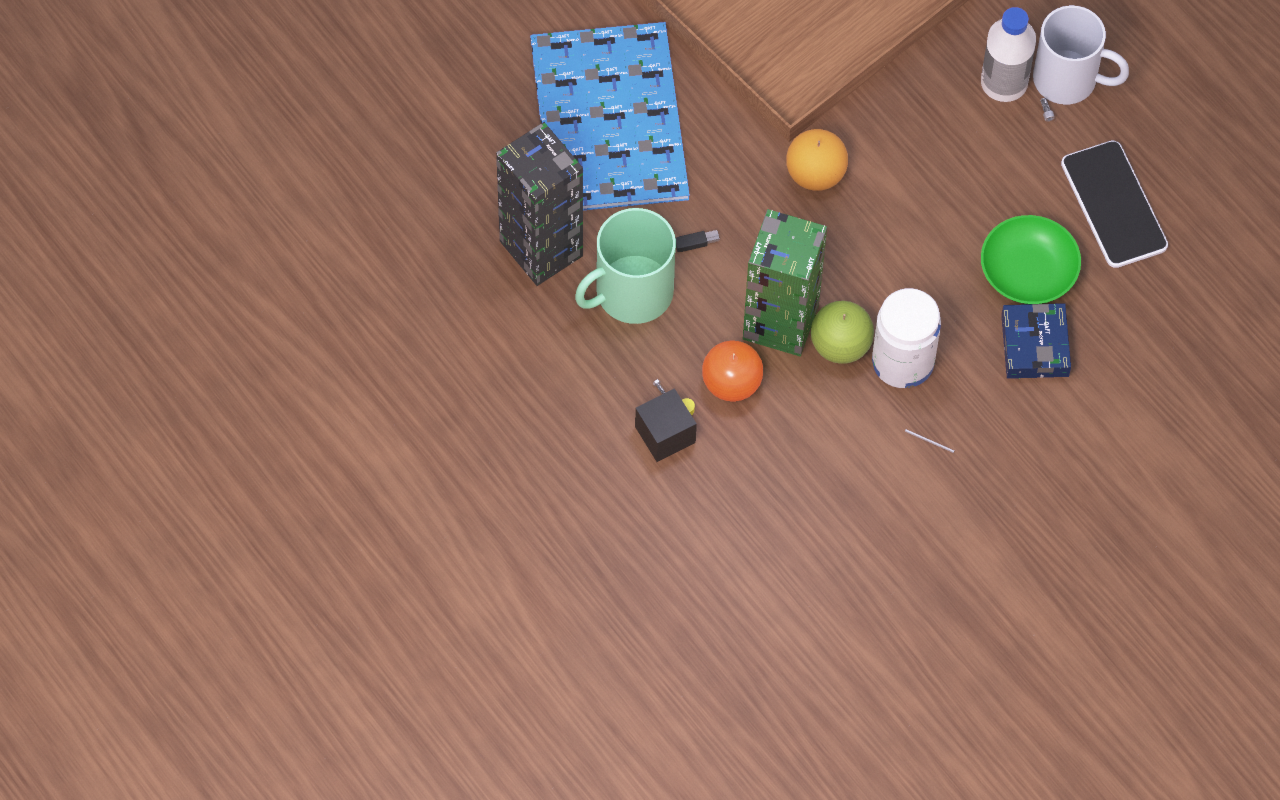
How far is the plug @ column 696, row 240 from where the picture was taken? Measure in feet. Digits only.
16.2

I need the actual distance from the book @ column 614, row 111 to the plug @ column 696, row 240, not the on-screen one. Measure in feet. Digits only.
0.6

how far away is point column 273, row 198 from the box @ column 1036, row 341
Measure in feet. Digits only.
3.0

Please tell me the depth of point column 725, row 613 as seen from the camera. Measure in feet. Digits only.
15.6

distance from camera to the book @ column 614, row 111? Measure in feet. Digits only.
16.4

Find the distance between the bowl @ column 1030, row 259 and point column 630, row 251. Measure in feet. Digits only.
1.5

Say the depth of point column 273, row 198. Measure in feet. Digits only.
16.3

